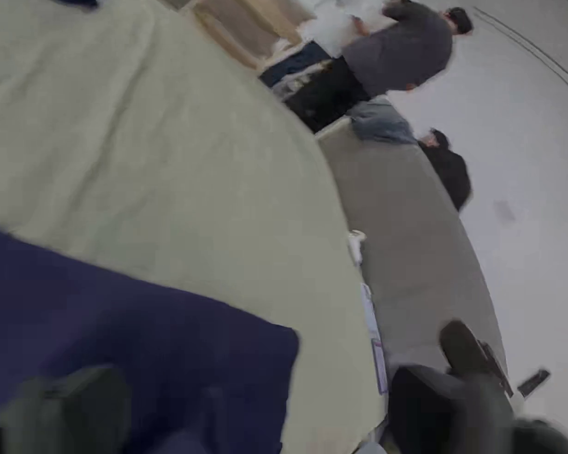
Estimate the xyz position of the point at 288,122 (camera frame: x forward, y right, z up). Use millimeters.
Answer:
(933, 23, 390)

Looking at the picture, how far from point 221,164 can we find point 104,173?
21.6 centimetres

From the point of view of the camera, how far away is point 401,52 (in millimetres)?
1244

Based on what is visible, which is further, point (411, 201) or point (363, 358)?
point (411, 201)

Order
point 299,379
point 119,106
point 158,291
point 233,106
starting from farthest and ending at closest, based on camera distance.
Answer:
point 233,106 → point 299,379 → point 119,106 → point 158,291

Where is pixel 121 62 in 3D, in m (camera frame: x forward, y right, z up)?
(0.311, -0.246, 0.269)

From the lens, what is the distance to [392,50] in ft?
4.12

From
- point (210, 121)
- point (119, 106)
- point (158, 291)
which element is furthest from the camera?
point (210, 121)

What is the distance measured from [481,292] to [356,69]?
4.500ft

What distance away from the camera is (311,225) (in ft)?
2.07

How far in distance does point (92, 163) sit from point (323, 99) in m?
1.57

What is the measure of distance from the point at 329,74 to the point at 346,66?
120 millimetres

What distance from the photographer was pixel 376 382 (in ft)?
2.01

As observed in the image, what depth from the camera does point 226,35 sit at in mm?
1046

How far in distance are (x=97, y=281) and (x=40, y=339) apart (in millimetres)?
66

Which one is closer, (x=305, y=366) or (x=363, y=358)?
(x=305, y=366)

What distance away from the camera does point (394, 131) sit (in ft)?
3.05

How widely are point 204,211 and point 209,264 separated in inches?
2.94

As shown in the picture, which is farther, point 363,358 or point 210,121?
point 363,358

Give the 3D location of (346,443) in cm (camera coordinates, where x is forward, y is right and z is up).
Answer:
(38.0, 13.3, -40.9)

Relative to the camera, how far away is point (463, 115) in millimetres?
2057

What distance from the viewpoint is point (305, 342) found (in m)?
0.40

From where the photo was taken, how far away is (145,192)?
0.26m
